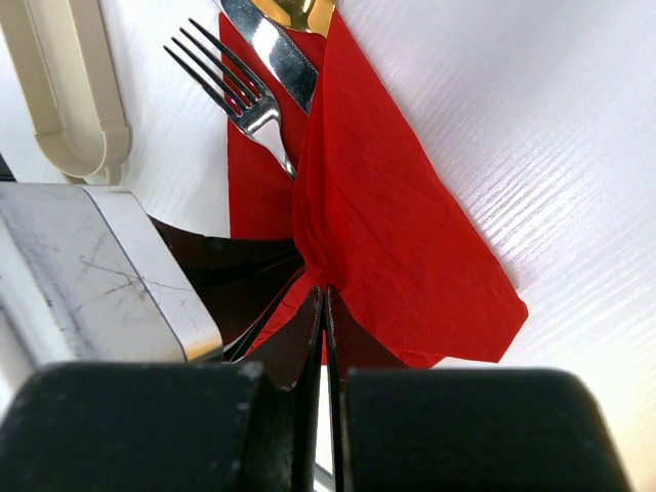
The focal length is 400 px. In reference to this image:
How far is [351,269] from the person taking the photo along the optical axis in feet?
0.694

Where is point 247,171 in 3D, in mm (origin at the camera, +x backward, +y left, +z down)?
(-220, 45, -41)

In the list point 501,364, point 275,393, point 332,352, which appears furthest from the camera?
point 501,364

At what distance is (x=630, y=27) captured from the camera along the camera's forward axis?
0.513 feet

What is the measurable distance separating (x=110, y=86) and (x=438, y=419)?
0.244 metres

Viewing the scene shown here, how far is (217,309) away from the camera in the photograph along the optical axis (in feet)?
0.449

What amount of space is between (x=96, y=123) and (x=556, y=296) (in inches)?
10.68

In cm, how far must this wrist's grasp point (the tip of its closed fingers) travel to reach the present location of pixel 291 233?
7.9

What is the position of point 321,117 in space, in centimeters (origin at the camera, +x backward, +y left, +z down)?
(-19.1, 0.4, -6.1)

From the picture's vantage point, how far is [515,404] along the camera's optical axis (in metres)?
0.032

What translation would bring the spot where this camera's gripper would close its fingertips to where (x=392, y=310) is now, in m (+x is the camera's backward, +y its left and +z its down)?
(-0.068, -0.037, 0.017)

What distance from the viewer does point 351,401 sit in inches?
1.28

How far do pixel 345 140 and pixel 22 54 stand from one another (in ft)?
0.594

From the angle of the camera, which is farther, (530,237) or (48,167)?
(48,167)

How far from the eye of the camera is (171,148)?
0.745 ft

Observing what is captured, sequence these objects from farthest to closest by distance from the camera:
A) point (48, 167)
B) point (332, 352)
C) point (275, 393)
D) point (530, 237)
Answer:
1. point (48, 167)
2. point (530, 237)
3. point (332, 352)
4. point (275, 393)

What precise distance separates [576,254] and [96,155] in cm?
26.9

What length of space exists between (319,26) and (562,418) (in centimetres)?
19.0

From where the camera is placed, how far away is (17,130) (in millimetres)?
249

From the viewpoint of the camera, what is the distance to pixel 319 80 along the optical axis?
0.621 feet

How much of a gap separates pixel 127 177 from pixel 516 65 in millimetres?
218

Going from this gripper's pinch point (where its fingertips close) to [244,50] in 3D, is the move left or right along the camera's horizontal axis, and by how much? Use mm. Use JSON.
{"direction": "left", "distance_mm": 39}

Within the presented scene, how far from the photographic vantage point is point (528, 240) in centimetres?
19.9

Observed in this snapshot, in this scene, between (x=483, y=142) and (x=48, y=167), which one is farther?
(x=48, y=167)

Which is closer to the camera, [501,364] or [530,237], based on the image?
[530,237]

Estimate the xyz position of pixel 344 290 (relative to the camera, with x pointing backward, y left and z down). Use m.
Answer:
(-0.215, -0.008, 0.024)

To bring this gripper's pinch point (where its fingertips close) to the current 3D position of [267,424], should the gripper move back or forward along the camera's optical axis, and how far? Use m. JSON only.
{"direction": "back", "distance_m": 0.106}
